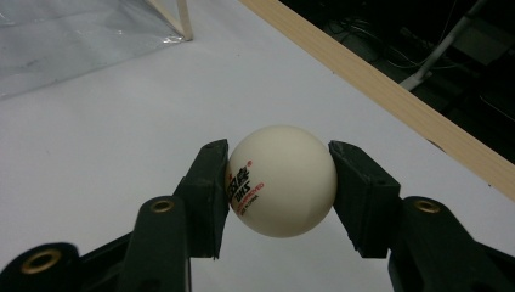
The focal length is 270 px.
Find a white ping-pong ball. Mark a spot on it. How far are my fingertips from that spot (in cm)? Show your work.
Where the fingertips would meet: pixel (277, 161), depth ≈ 11.2 cm
White ping-pong ball: pixel (281, 169), depth ≈ 7.9 cm
Forward = object depth − fingertip depth = 7.9 − 11.2 = -3.3 cm
Right of the fingertips ≈ -0.2 cm
Down from the fingertips ≈ 0.1 cm
Total distance = √(forward² + right² + down²) = √((-3.3)² + (-0.2)² + 0.1²) = 3.3 cm
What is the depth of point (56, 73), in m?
0.256
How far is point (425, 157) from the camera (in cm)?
26.8
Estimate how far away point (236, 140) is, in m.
0.244
